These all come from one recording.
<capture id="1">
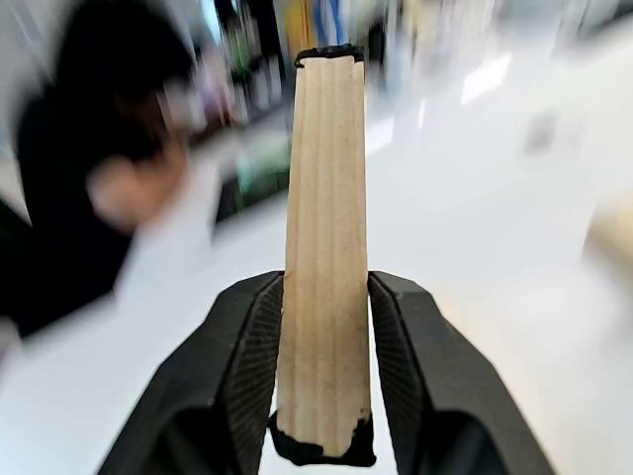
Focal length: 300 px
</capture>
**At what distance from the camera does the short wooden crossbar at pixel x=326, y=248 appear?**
10.3 cm

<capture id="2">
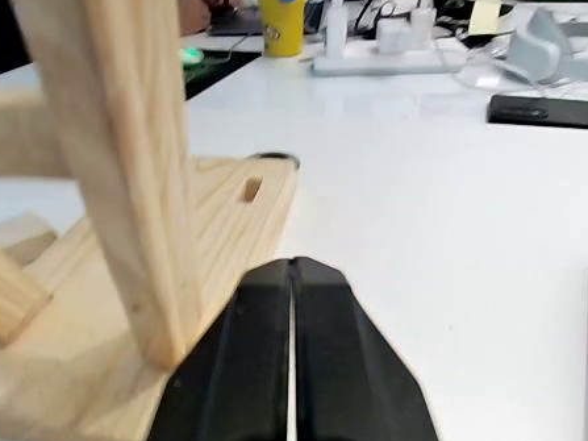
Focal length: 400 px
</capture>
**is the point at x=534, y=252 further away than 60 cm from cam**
no

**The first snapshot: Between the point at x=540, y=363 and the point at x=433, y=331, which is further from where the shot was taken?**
the point at x=540, y=363

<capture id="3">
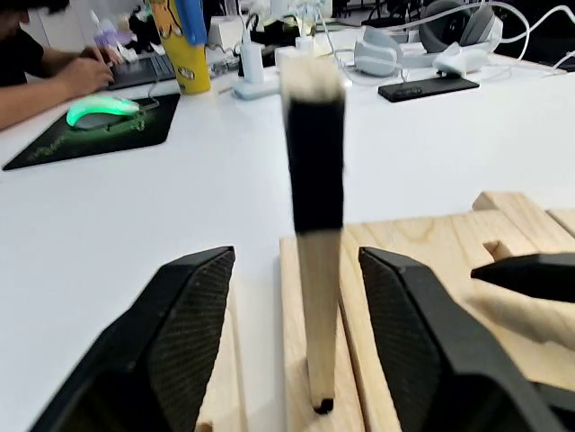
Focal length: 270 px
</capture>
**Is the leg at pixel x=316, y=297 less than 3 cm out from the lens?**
no

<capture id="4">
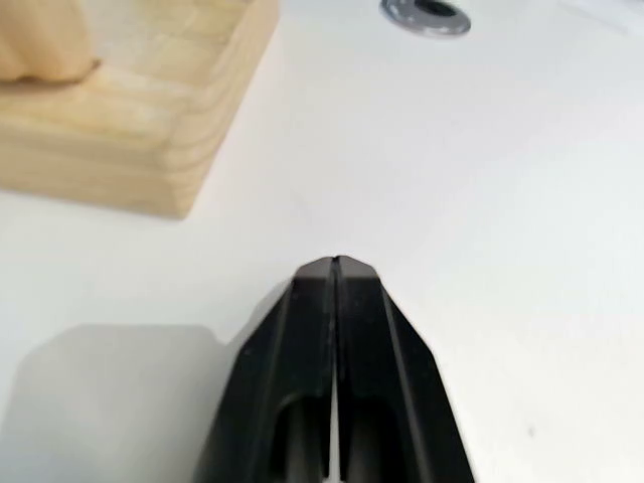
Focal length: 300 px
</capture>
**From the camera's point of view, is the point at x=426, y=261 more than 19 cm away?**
no

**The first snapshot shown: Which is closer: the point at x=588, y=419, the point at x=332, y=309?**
the point at x=332, y=309

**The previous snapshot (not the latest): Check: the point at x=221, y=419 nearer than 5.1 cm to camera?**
no

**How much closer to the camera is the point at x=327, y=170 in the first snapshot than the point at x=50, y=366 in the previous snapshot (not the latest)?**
5.6 cm

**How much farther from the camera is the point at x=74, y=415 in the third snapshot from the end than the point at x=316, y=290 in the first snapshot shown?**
5.3 cm

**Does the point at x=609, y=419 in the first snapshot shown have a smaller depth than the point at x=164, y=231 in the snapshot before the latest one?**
yes

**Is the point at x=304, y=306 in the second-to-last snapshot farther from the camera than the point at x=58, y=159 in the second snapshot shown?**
no

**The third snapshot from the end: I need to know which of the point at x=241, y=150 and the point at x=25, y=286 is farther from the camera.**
the point at x=241, y=150

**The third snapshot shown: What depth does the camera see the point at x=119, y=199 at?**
30.5 cm

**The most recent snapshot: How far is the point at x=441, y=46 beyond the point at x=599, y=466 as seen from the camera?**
9.7 cm

